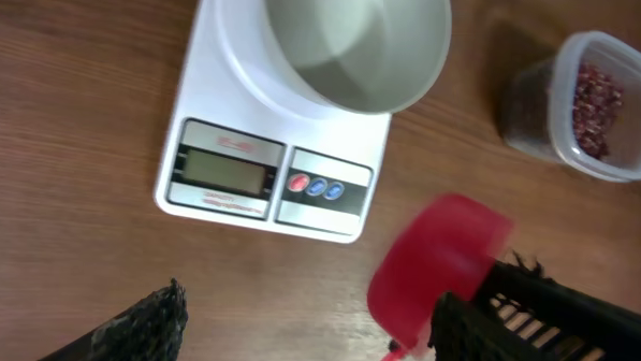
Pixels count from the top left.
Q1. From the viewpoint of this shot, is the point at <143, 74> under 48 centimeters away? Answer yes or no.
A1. yes

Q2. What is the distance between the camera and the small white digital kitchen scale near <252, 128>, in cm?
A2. ~23.2 centimeters

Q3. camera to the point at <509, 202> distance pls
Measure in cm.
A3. ~37.3 centimeters

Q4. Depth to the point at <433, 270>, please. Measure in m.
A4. ~0.126 meters

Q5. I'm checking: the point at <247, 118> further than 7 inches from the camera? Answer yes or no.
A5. yes

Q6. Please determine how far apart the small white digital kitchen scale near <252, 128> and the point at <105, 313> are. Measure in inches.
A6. ~6.0 inches

